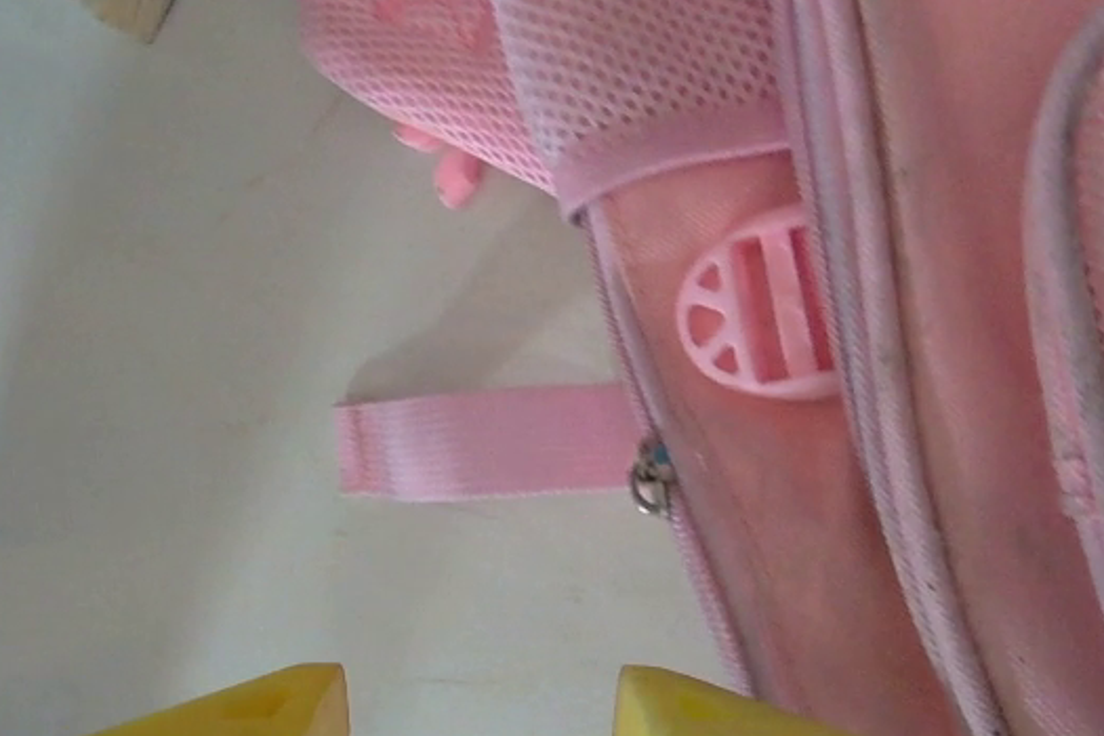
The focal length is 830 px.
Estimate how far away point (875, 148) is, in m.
0.124
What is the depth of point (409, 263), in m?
0.220
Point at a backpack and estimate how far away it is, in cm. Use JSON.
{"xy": [852, 326], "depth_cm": 12.5}
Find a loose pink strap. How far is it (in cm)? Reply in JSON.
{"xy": [484, 438], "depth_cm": 20.7}
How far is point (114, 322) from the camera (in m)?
0.278
